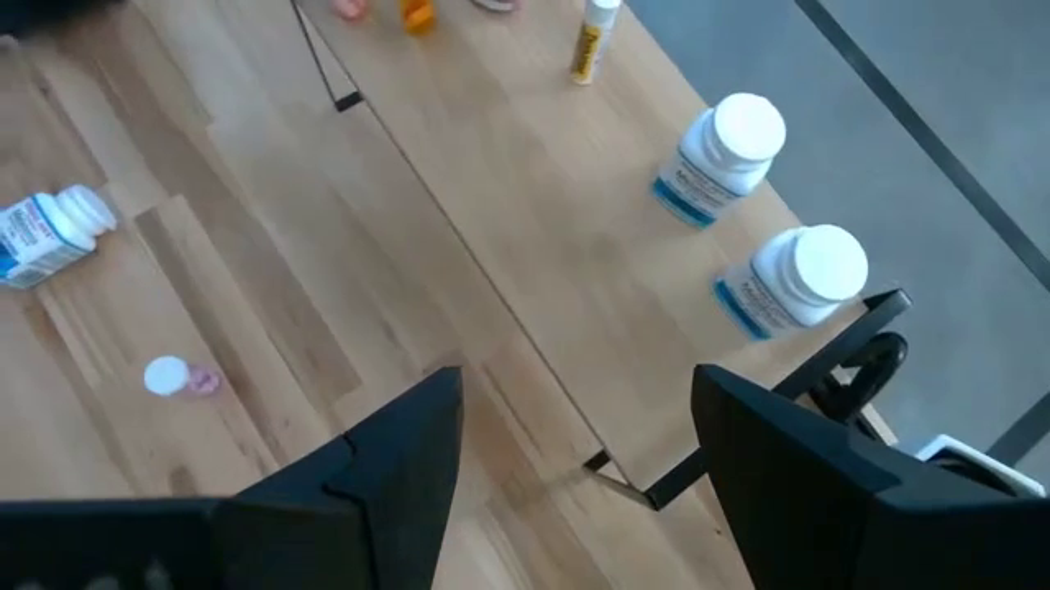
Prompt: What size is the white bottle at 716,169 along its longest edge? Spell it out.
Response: Three inches.

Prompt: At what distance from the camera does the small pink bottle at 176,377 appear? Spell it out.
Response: Fifteen inches.

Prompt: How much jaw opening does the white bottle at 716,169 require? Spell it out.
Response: Two inches.

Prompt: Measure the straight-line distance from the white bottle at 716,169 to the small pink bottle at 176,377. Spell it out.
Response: Fifteen inches.

